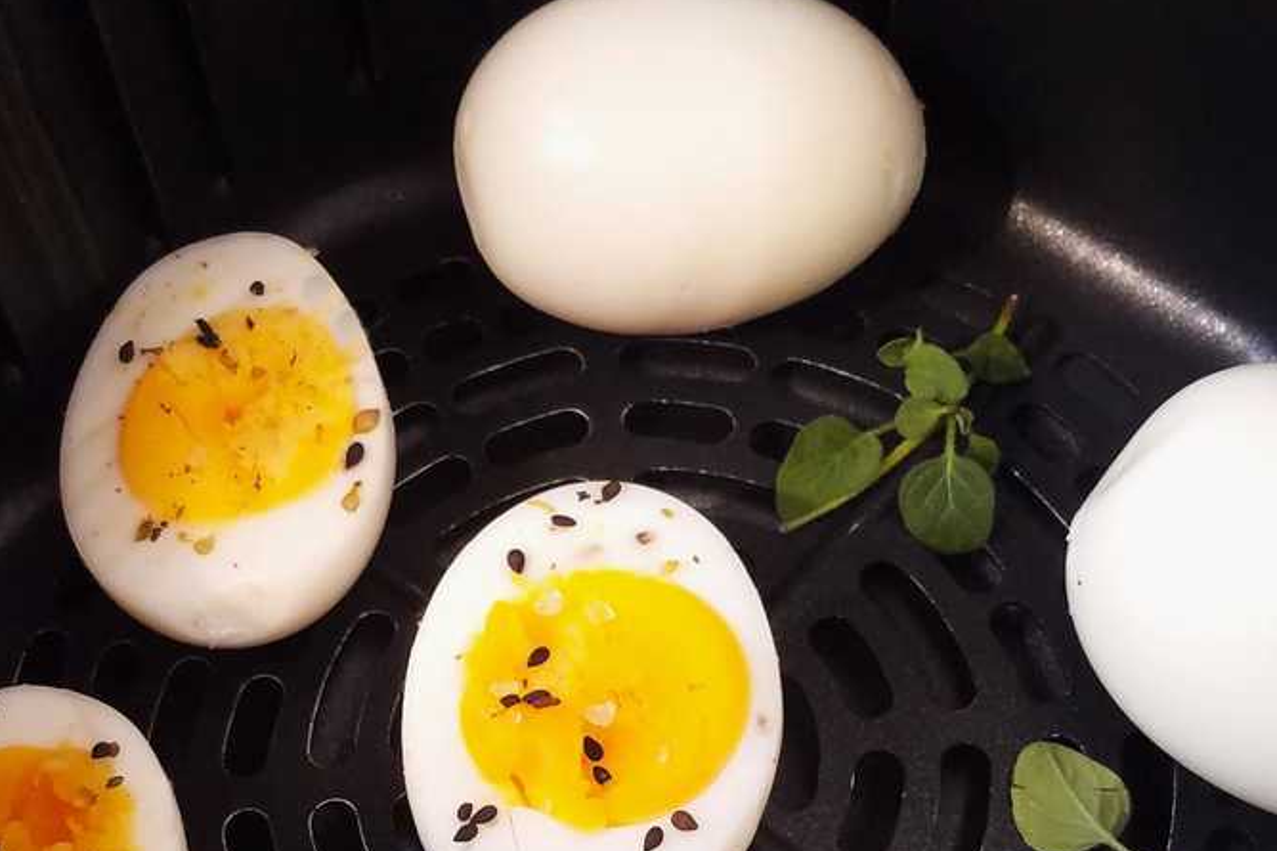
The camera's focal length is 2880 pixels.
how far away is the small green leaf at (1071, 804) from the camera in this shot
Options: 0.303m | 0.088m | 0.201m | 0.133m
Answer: 0.303m
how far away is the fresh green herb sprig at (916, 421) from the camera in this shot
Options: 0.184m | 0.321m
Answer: 0.321m
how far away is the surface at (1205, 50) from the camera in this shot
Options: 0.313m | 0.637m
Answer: 0.313m
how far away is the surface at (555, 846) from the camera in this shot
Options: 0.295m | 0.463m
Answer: 0.295m
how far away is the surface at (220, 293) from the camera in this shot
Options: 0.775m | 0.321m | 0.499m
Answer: 0.321m
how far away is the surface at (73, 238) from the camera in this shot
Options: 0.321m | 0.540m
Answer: 0.321m
